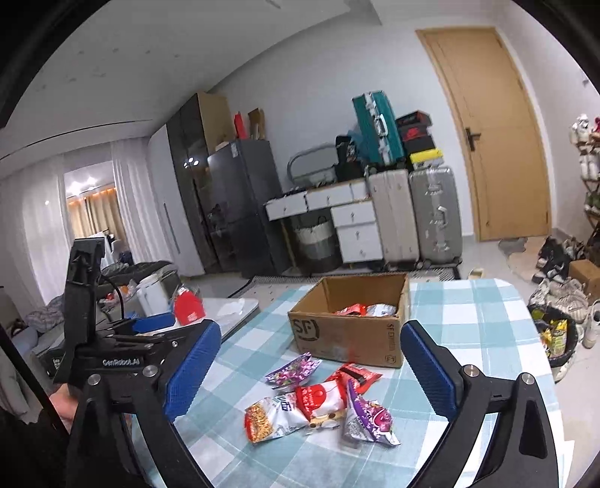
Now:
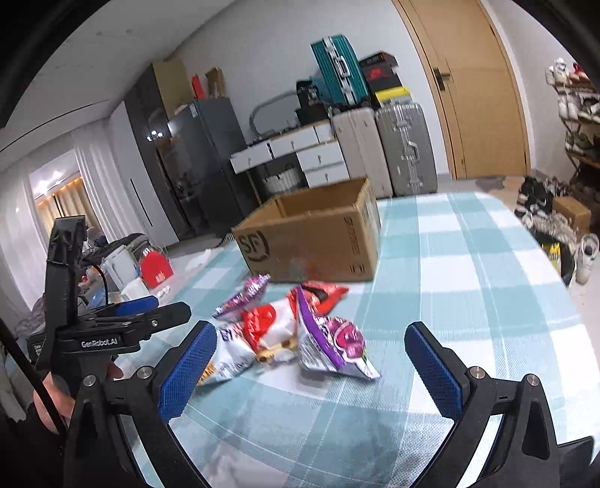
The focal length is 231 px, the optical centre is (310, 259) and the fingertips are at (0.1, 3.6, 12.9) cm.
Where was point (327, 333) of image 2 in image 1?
[370, 416]
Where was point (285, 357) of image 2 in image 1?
[330, 425]
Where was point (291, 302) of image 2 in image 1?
[338, 384]
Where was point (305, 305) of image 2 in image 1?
[352, 391]
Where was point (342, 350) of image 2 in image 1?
[377, 427]
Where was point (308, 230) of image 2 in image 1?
[355, 327]
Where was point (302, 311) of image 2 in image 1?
[351, 397]
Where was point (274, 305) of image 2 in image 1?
[324, 386]
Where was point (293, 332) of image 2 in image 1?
[338, 408]
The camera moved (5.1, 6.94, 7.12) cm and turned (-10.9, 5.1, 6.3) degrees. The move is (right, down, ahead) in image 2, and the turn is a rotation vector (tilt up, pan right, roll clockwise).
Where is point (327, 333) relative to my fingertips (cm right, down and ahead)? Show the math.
Match in image 1: (370, 416)
Lens distortion: too large to triangulate
Depth ≈ 17.7 cm
Right of the camera ≈ 1.3 cm
Down from the camera ≈ 5.9 cm
Offset = (right, down, depth) - fingertips = (1.3, 5.9, 17.7) - (0.1, 3.6, 12.9) = (1.2, 2.3, 4.8) cm
Between the fingers? no
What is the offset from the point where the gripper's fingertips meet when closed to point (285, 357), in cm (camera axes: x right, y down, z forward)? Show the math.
Match in image 1: (330, 425)
Lens distortion: too large to triangulate
Depth ≈ 22.6 cm
Right of the camera ≈ -2.6 cm
Down from the camera ≈ 10.3 cm
Offset = (right, down, depth) - fingertips = (-2.6, 10.3, 22.6) - (0.1, 3.6, 12.9) = (-2.7, 6.7, 9.7) cm
Between the fingers? no
